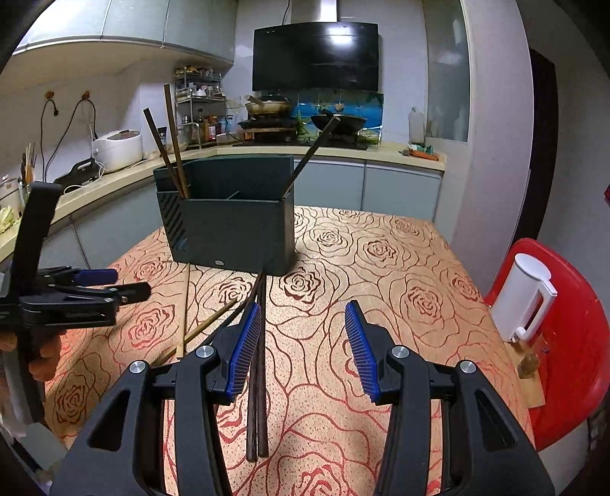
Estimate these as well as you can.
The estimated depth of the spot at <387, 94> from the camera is 124.3 cm.
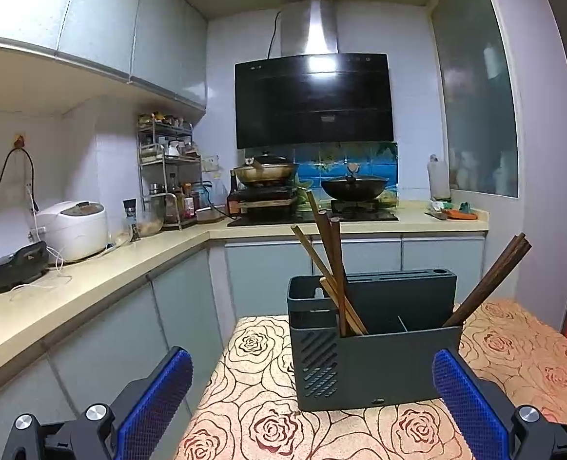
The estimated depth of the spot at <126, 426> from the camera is 6.2 cm.
